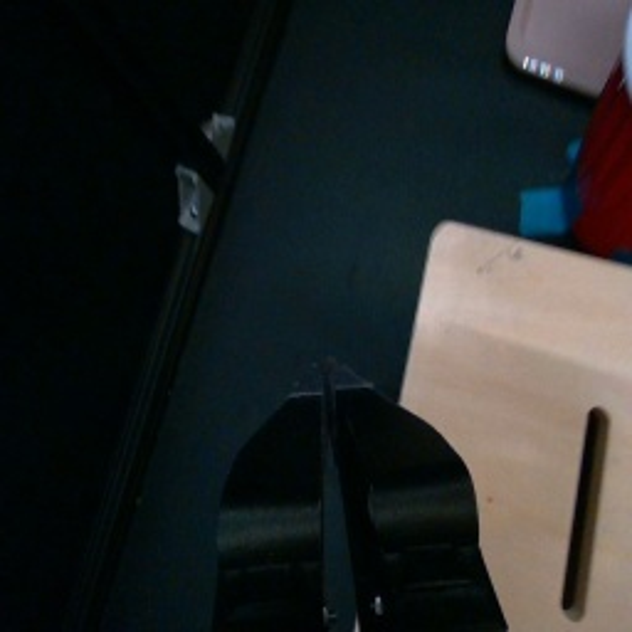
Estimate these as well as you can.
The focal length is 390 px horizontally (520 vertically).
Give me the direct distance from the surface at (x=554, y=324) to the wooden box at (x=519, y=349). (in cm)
The distance is about 1.7 centimeters.
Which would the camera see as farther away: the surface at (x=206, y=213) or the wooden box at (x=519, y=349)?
That's the surface at (x=206, y=213).
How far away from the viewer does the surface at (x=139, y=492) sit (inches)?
Roughly 13.7 inches from the viewpoint.
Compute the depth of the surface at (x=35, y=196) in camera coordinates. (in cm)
I'd estimate 24.5 centimeters.
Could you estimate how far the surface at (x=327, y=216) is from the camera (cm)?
It's about 35.1 centimeters away.
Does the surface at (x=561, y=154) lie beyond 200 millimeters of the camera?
yes
